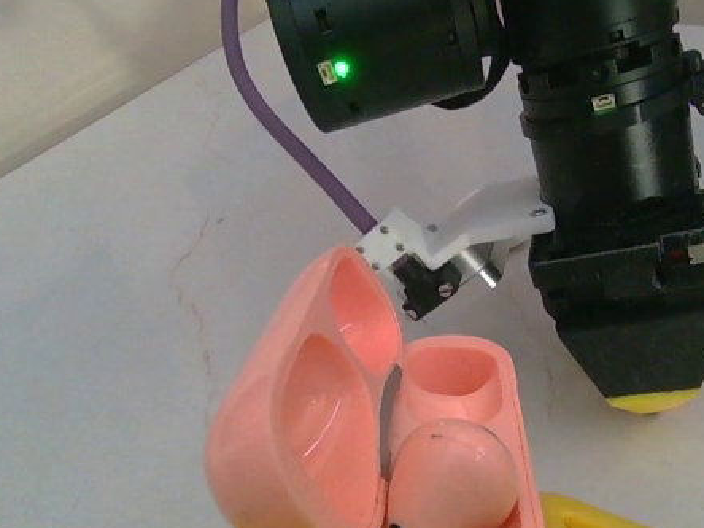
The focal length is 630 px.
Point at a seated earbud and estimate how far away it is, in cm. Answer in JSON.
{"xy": [455, 489], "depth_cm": 6.8}
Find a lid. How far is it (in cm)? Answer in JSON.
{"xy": [324, 436], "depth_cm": 7.3}
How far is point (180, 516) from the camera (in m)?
0.264
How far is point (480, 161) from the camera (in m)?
0.451
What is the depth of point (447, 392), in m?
0.105
